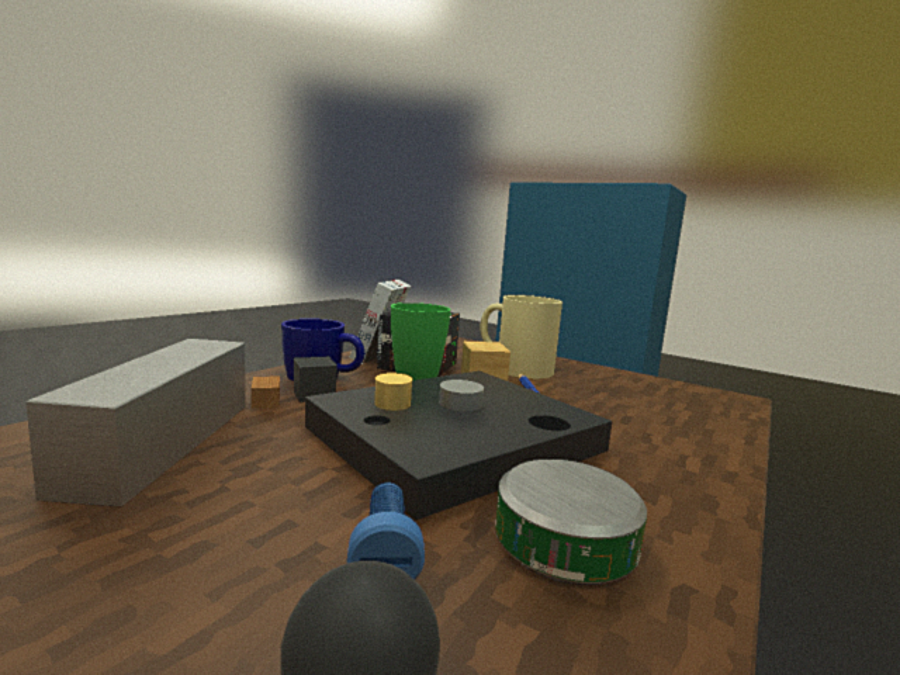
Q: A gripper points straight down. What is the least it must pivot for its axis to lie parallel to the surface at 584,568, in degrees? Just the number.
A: 0
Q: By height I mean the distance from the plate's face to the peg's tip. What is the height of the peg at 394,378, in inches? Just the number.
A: 0.9
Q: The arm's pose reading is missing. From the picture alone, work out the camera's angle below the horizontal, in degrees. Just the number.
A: 12
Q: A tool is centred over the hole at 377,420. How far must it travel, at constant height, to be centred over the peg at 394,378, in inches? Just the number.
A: 1.6
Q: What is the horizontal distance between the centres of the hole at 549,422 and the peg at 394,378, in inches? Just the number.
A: 5.3
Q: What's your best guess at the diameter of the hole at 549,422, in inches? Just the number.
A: 1.4
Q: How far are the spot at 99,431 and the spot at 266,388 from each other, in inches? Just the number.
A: 7.4
